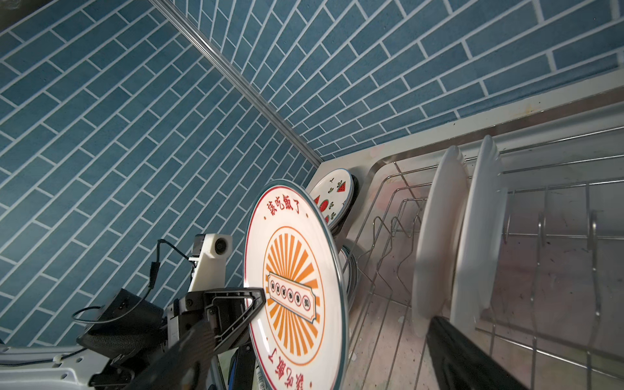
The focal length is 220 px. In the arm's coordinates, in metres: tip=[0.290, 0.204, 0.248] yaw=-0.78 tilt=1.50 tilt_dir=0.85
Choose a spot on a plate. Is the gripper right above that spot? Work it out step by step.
Plate: pixel (443, 217)
Going straight down, the gripper lands: below the image
Error right in the image ~ 0.070 m
Error up in the image ~ 0.084 m
Image right, in the arm's axes = (cos(yaw), sin(yaw)) = (cos(-0.78), sin(-0.78)) = (0.711, -0.703)
Image up, in the arm's axes = (-sin(yaw), cos(yaw)) = (0.703, 0.711)
Move = error right * image right + error up * image up = 0.070 * (0.711, -0.703) + 0.084 * (0.703, 0.711) = (0.109, 0.011) m
Goal = tip + move = (0.290, 0.204) + (0.109, 0.011) = (0.399, 0.215) m
Distance to move = sqrt(0.109**2 + 0.011**2) = 0.110 m
Lined up (within 0.02 m)? 0.110 >= 0.02, so no
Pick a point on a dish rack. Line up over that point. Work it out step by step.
Dish rack: pixel (551, 324)
Going straight down, the gripper lands: below the image
Error right in the image ~ 0.093 m
Error up in the image ~ 0.065 m
Image right, in the arm's axes = (cos(yaw), sin(yaw)) = (cos(-0.78), sin(-0.78)) = (0.711, -0.703)
Image up, in the arm's axes = (-sin(yaw), cos(yaw)) = (0.703, 0.711)
Move = error right * image right + error up * image up = 0.093 * (0.711, -0.703) + 0.065 * (0.703, 0.711) = (0.112, -0.019) m
Goal = tip + move = (0.290, 0.204) + (0.112, -0.019) = (0.402, 0.185) m
Distance to move = sqrt(0.112**2 + (-0.019)**2) = 0.114 m
Lined up before moving (within 0.02 m)? 0.114 >= 0.02, so no
